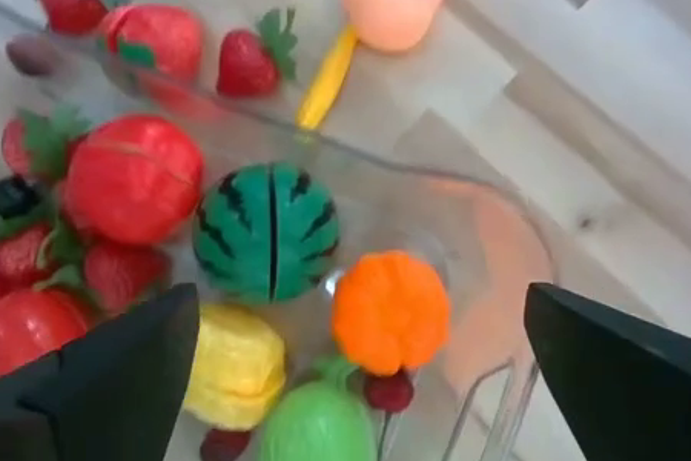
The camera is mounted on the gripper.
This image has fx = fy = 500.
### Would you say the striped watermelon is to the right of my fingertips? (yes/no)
no

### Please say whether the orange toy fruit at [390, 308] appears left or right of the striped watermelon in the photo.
right

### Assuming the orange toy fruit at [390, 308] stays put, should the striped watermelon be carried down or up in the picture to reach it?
down

